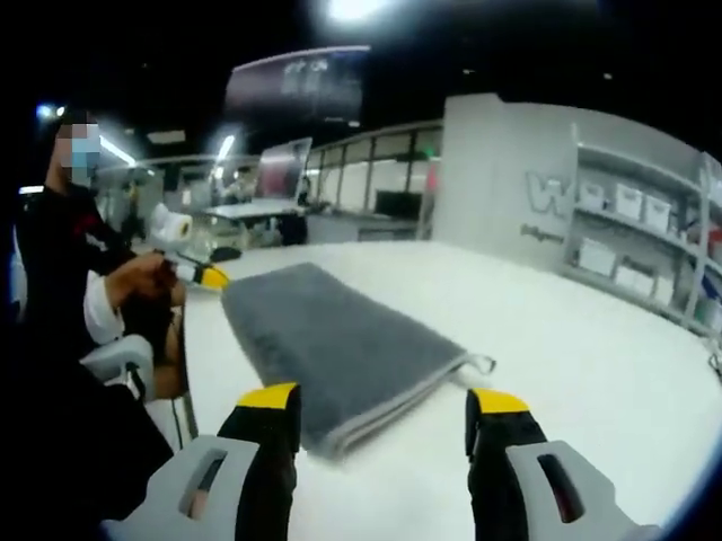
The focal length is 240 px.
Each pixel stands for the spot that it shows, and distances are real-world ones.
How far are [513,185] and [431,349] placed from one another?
2.863 metres

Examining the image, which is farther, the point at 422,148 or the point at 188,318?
the point at 422,148

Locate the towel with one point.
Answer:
(339, 344)

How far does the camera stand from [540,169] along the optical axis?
6.725 ft

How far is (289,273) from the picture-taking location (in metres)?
0.394

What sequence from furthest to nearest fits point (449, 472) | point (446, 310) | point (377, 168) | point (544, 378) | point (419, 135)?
point (377, 168), point (419, 135), point (446, 310), point (544, 378), point (449, 472)

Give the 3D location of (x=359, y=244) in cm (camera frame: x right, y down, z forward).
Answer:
(-6.9, -14.4, 95.8)

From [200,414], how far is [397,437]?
0.528ft

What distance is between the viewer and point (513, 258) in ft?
8.197

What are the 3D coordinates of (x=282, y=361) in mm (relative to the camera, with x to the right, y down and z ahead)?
(-82, 71, 189)

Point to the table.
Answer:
(587, 372)

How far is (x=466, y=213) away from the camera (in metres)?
2.777

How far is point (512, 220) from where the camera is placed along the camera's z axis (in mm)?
2426

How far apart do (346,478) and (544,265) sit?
9.448ft

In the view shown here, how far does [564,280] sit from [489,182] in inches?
83.68

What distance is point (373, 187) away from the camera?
4359mm

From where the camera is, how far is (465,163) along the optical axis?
263.2cm

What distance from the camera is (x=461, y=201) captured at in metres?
2.775

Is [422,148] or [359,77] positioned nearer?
[359,77]
